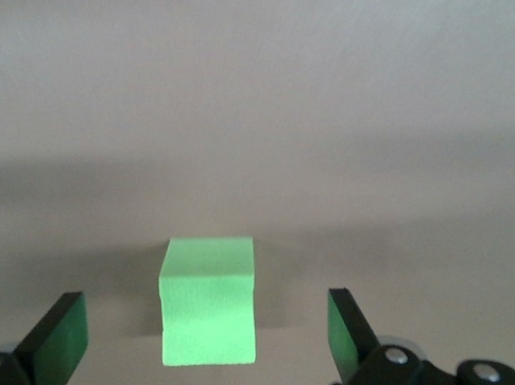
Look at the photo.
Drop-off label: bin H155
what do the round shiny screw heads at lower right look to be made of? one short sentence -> They look like metal.
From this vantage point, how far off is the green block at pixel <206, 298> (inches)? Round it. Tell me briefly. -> It's roughly 10 inches from the lens.
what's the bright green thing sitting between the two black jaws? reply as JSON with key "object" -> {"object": "block"}
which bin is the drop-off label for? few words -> bin H155
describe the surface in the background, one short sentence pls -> It's a plain, greyish-beige surface with soft shadows across it.
